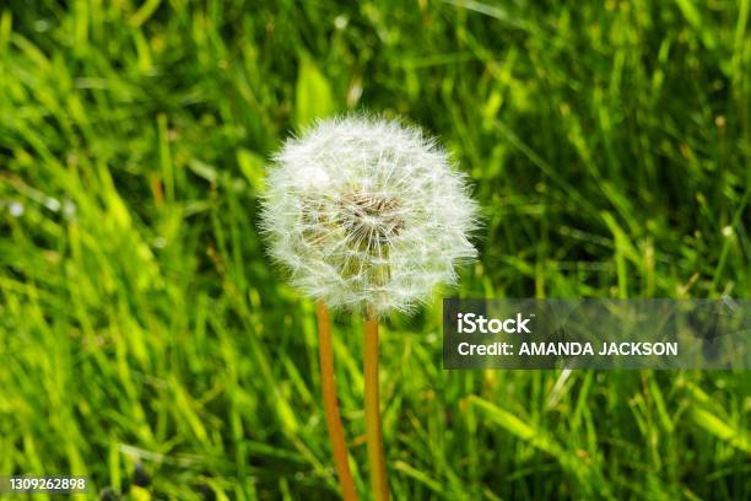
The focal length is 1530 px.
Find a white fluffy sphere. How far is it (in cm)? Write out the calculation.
Pixel: (368, 215)
Opposite edges: (268, 178), (474, 254)
Size in pixels = √((474 - 268)² + (254 - 178)²) = 220 px
True size ≈ 4.7 cm
Distance from the camera = focal length · true size / size in pixels = 1530 · 4.7 / 220 = 32.7 cm
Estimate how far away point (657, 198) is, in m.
0.47
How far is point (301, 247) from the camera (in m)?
0.32
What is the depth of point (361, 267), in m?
0.31
